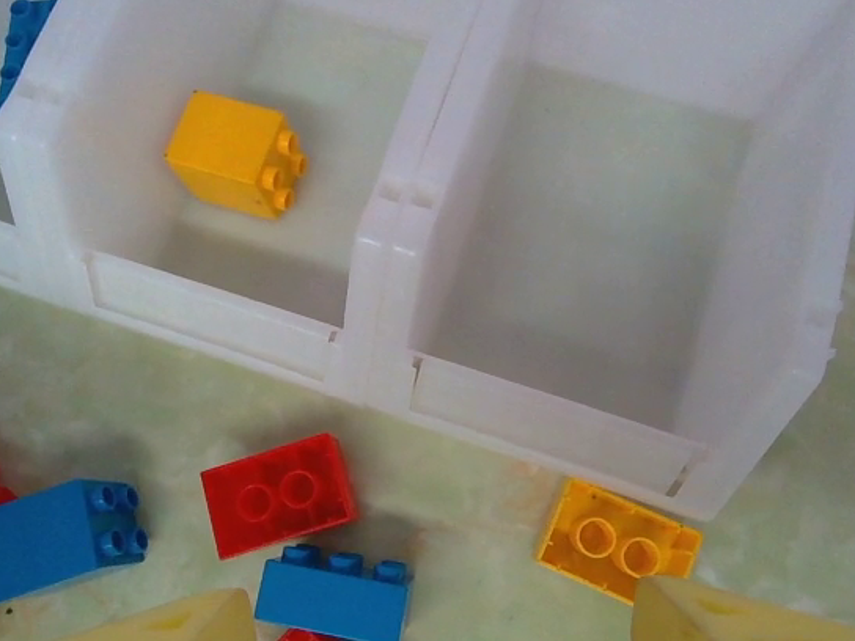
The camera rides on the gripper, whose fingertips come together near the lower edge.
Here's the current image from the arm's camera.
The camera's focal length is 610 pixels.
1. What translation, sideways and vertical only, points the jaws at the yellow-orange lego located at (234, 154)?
The end effector points straight at the yellow-orange lego located at (234, 154) after shifting 0.076 m left and 0.050 m up.
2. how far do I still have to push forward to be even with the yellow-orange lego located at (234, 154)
The approach-axis offset between the TCP and the yellow-orange lego located at (234, 154) is 0.174 m.
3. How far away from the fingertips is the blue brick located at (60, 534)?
The gap from the gripper tips to the blue brick located at (60, 534) is around 0.171 m.
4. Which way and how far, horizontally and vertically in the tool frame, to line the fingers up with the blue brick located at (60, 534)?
To center the blue brick located at (60, 534) on the tool axis, the gripper moves 0.128 m left and 0.065 m down.
